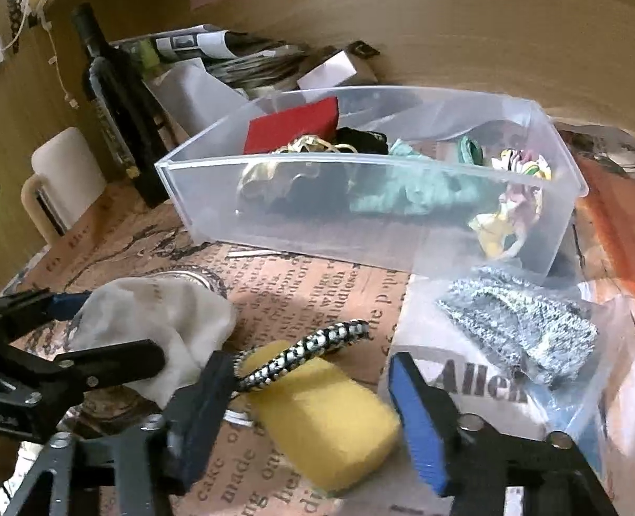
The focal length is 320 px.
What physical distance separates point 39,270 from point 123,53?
0.275m

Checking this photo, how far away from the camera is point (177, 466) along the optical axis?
0.193ft

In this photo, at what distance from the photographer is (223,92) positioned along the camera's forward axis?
1.079ft

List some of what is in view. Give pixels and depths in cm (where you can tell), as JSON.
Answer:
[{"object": "yellow sponge", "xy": [329, 421], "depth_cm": 9.8}, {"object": "clear bin", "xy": [371, 226]}]

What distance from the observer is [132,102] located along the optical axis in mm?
295

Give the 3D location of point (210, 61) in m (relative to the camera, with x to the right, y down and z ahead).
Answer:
(-0.124, -0.236, 0.320)

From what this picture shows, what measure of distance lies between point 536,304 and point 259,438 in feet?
0.403

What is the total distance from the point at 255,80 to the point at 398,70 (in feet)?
0.573

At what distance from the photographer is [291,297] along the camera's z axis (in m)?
0.191

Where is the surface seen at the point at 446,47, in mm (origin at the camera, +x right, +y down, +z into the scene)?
(151, -248, 300)

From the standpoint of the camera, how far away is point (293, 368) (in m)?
0.107

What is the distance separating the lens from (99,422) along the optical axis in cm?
13.8

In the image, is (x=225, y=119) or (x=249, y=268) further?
(x=225, y=119)

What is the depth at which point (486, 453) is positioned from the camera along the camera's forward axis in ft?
0.190

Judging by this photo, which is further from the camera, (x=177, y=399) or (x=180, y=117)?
(x=180, y=117)

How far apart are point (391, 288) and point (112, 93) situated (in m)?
0.355

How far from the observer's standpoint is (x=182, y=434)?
66 mm

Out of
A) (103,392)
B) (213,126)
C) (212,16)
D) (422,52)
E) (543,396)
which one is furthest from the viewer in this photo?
(212,16)
